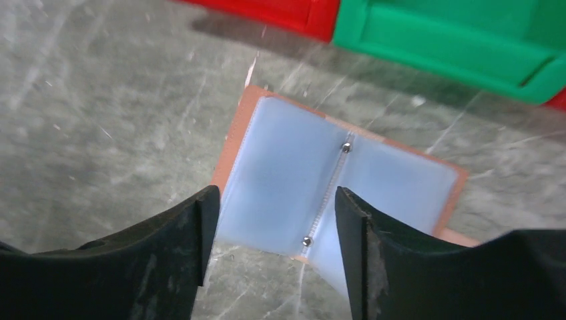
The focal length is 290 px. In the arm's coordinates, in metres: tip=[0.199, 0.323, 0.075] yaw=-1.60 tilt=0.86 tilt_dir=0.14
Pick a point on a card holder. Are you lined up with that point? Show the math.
Card holder: pixel (296, 155)
Where the gripper would land if it went straight down: (293, 184)
Gap right in the image ≈ 0.001 m
Gap up in the image ≈ 0.019 m
Image right, in the arm's axes = (cos(yaw), sin(yaw)) = (cos(-1.60), sin(-1.60)) = (-0.029, -1.000)
Image up, in the arm's axes = (-sin(yaw), cos(yaw)) = (1.000, -0.029)
Move = gap right × image right + gap up × image up = 0.001 × (-0.029, -1.000) + 0.019 × (1.000, -0.029) = (0.019, -0.002) m
Target = tip + move = (0.199, 0.323) + (0.019, -0.002) = (0.218, 0.321) m
Length of the move = √(0.019² + (-0.002)²) = 0.019 m
Lined up (within 0.02 m)? 0.019 < 0.02, so yes
